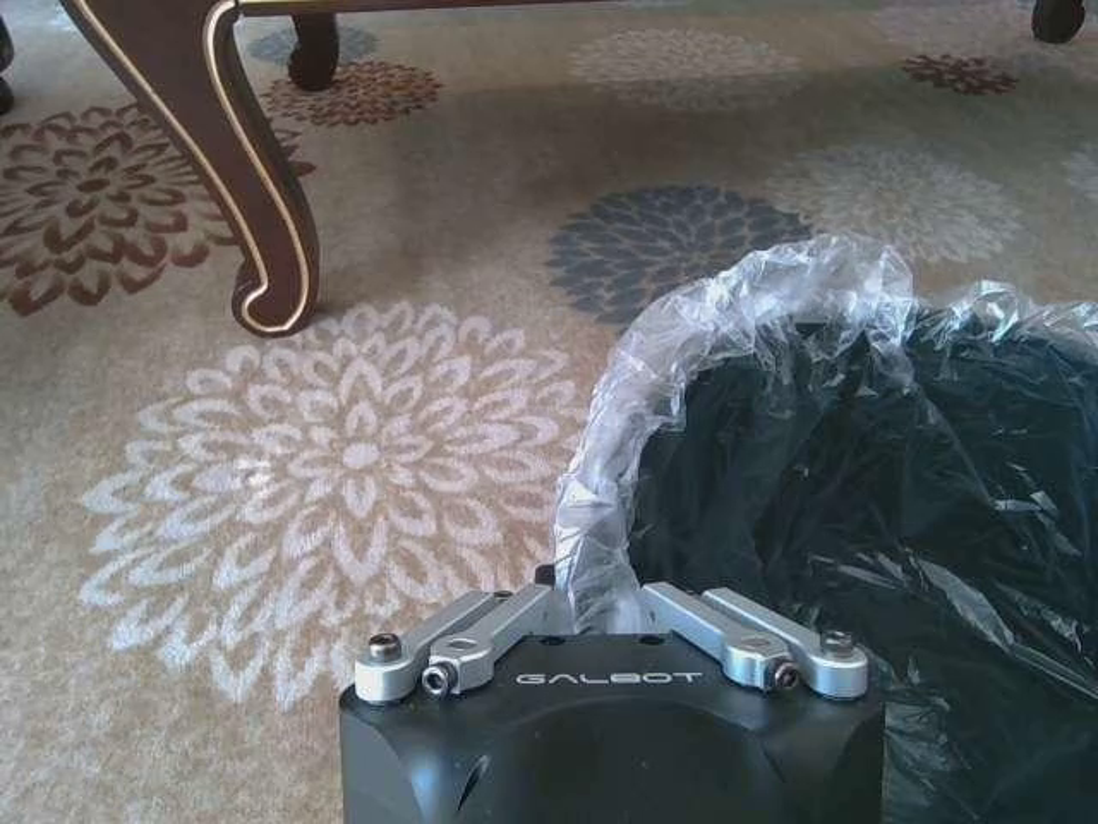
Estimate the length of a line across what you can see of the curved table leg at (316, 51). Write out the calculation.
Physical size: about 7.1 cm
Edges: (293, 49), (336, 54)
Size in pixels = sqrt((336 - 293)^2 + (54 - 49)^2) = 43 px
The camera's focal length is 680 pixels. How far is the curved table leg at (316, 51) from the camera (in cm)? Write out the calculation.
Depth = focal length * physical size / size in pixels = 680 * 7.1 / 43 = 112.3 cm
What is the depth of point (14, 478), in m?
0.586
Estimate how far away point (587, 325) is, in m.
0.744
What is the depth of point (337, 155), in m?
1.020
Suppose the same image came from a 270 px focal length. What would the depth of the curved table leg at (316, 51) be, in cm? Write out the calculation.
Depth = focal length * physical size / size in pixels = 270 * 7.1 / 43 = 44.6 cm
